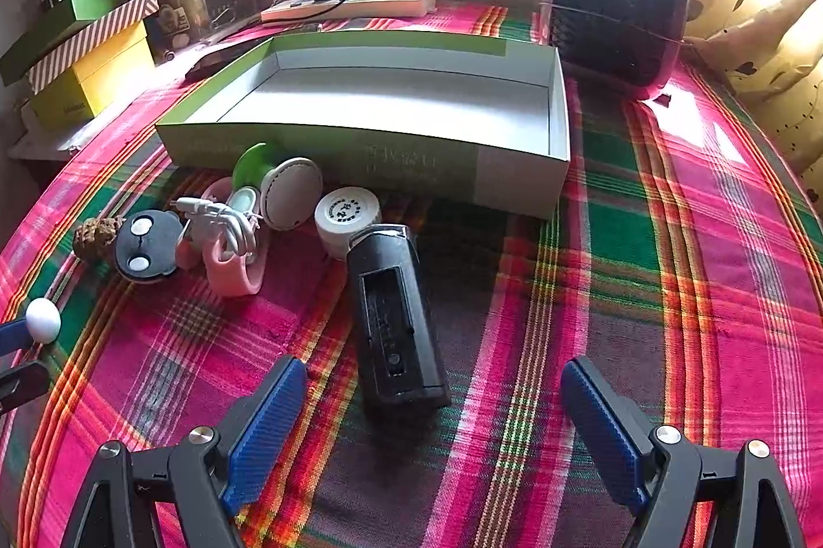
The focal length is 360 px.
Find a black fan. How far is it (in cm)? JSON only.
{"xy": [615, 19], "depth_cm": 19.6}
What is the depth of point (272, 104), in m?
0.234
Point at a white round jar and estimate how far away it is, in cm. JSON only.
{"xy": [349, 217], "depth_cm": 13.7}
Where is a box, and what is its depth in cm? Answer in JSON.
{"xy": [340, 147], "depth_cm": 15.4}
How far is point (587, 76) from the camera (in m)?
0.245
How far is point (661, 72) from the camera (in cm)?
20.7
